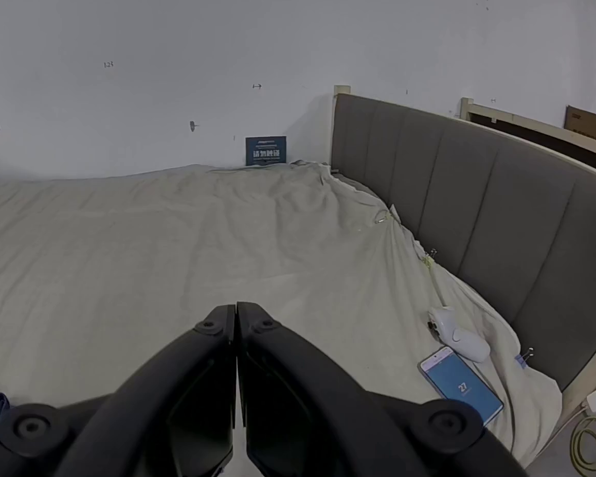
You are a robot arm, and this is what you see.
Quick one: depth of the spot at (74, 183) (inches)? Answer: about 35.6 in
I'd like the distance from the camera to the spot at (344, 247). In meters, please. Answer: about 0.658 m
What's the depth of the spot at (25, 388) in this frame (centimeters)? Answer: about 27.4 cm
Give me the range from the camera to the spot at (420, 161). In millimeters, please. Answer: about 643 mm
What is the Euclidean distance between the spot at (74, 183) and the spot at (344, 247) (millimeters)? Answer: about 1030 mm
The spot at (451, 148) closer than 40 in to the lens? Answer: yes
